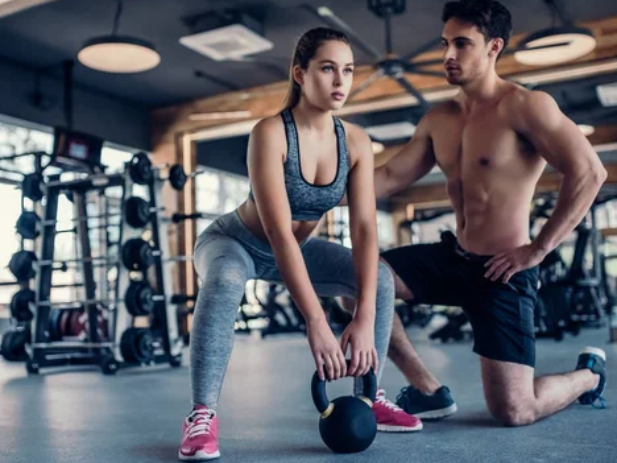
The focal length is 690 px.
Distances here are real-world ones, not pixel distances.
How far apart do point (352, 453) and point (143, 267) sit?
3.04 meters

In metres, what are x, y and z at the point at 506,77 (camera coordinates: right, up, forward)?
(1.93, 1.50, 6.75)

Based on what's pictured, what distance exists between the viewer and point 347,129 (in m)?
1.86

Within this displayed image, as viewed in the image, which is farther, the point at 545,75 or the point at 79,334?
the point at 545,75

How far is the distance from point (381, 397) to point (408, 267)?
0.40 m

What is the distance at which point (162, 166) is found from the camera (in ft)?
15.5

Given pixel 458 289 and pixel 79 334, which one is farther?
pixel 79 334

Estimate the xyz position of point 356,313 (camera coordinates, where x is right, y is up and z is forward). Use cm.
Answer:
(11, -19, 164)

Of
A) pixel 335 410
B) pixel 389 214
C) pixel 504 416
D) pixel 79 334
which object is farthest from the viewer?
pixel 389 214

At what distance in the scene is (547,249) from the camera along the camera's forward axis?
194 cm

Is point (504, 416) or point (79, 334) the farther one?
point (79, 334)

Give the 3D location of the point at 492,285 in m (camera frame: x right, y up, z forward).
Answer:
(0.52, -0.15, 1.98)

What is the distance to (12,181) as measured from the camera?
23.7 feet

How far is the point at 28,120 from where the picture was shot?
23.6 ft

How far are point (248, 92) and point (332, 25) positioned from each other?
8.64 ft

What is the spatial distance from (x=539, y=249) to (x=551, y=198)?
517 centimetres

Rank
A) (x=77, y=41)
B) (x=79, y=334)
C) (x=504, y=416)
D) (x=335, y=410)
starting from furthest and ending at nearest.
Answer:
(x=77, y=41) > (x=79, y=334) > (x=504, y=416) > (x=335, y=410)

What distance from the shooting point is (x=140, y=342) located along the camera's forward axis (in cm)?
437

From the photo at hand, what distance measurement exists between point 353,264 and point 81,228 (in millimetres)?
3469

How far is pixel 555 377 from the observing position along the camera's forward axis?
82.8 inches

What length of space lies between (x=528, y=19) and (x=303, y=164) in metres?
5.37

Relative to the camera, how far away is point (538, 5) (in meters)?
6.08

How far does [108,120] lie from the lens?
8206 mm
